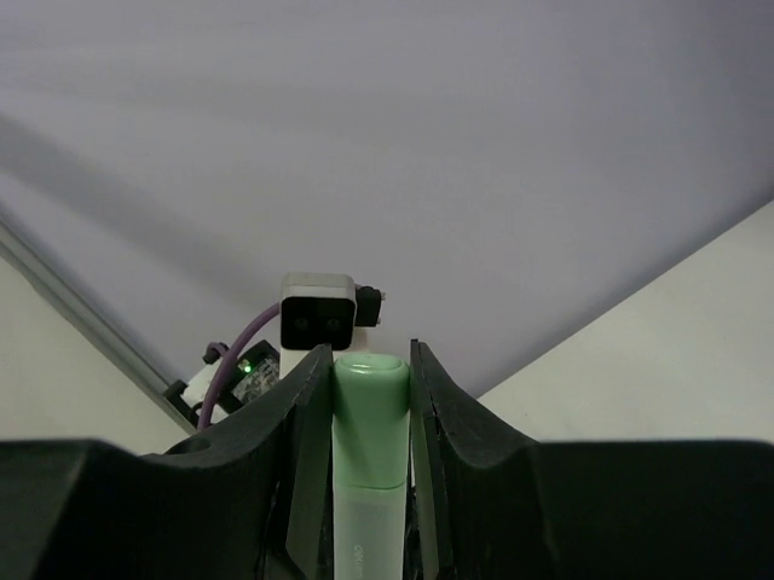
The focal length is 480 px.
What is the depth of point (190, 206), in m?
0.664
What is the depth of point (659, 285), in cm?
65.9
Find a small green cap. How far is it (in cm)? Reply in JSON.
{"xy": [371, 381], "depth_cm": 13.6}
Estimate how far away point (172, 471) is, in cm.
4.2
